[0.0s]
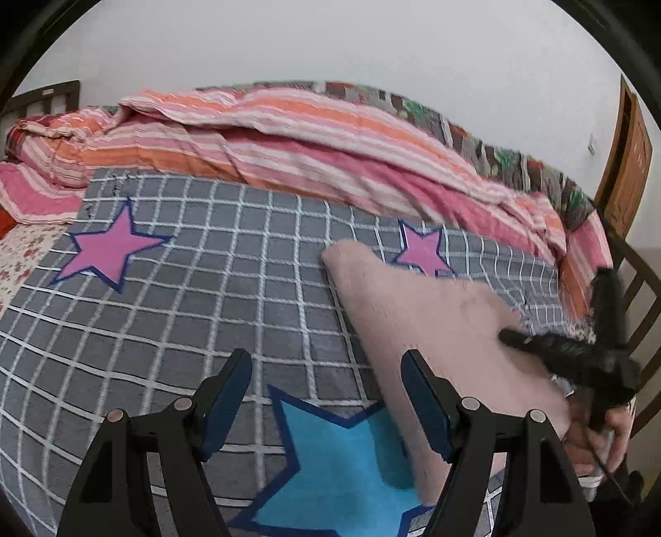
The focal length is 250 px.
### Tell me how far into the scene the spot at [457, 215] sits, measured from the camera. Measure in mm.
404

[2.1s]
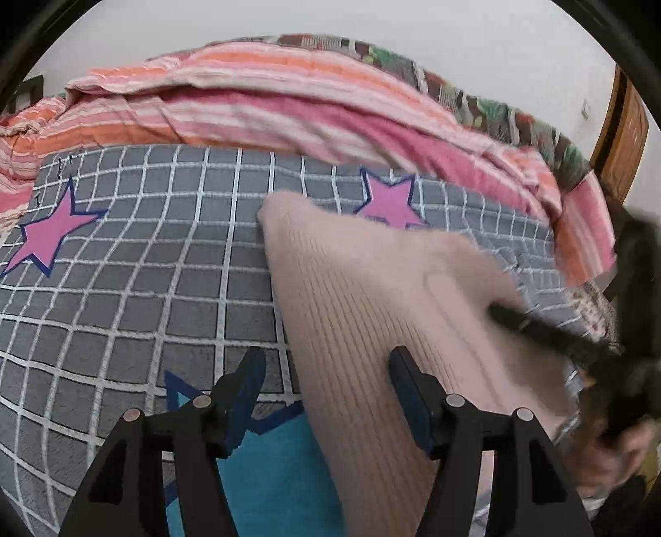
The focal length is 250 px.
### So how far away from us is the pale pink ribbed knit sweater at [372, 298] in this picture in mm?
149

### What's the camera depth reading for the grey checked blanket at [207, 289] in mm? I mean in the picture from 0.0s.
246

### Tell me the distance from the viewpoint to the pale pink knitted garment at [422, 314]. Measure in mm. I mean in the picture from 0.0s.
241

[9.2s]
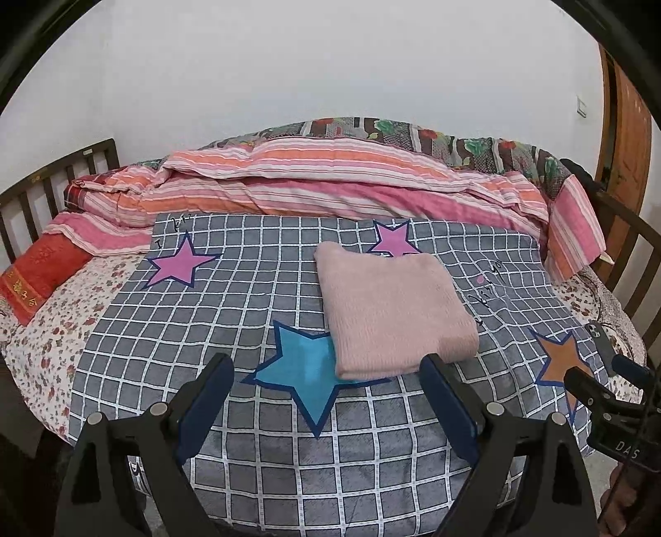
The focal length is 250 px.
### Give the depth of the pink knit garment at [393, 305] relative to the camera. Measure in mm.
336

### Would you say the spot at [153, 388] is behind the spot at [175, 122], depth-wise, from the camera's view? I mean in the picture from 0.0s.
no

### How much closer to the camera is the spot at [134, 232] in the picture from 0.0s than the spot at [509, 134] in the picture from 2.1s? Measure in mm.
131

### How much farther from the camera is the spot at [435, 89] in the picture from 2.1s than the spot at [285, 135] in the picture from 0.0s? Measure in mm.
51

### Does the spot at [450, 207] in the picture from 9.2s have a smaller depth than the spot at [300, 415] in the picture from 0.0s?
no

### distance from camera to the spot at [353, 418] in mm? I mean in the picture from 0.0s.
176

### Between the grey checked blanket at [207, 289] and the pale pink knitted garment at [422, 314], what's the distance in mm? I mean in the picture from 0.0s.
222

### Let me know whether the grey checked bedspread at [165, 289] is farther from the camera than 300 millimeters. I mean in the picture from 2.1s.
no

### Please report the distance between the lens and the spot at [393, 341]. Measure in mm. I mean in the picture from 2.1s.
127

